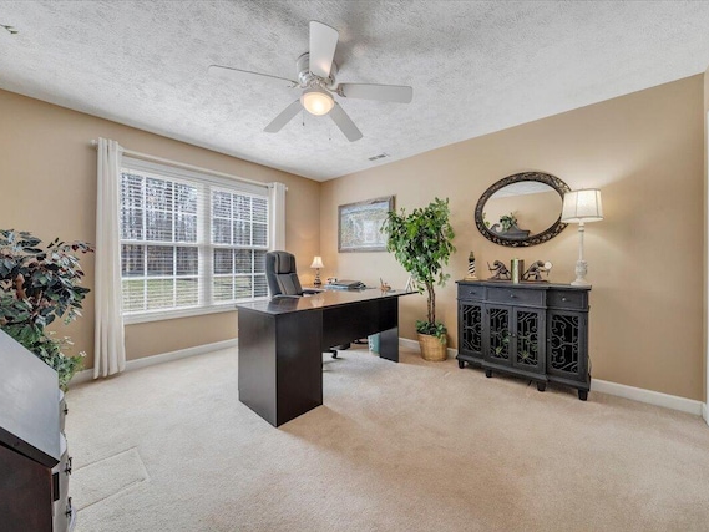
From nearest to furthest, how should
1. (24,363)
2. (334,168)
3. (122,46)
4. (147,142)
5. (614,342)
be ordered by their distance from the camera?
(24,363), (122,46), (614,342), (147,142), (334,168)

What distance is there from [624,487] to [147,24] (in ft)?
12.2

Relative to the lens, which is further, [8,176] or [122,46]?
[8,176]

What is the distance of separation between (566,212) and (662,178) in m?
0.71

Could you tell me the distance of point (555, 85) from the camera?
2.37 metres

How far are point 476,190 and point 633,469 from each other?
271cm

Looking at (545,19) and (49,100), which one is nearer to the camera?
(545,19)

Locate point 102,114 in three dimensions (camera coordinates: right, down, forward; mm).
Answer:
(-2424, -1471, 3067)

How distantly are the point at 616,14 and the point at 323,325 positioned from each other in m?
2.84

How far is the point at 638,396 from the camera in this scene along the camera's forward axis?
7.94 feet

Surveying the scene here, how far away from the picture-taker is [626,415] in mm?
2187

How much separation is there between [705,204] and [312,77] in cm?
295

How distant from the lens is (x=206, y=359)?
362 centimetres

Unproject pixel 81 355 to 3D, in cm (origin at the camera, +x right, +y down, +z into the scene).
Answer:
(-192, 64, 225)

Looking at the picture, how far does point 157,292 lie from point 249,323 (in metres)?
1.91

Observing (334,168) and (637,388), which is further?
(334,168)

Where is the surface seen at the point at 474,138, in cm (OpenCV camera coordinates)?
(139, -146, 345)

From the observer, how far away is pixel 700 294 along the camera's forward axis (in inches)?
85.8

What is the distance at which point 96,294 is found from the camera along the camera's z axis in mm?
3049

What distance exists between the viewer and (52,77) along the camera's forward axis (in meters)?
2.48

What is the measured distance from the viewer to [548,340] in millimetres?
2586

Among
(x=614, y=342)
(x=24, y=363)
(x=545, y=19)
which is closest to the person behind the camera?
(x=24, y=363)

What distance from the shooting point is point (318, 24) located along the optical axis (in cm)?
153
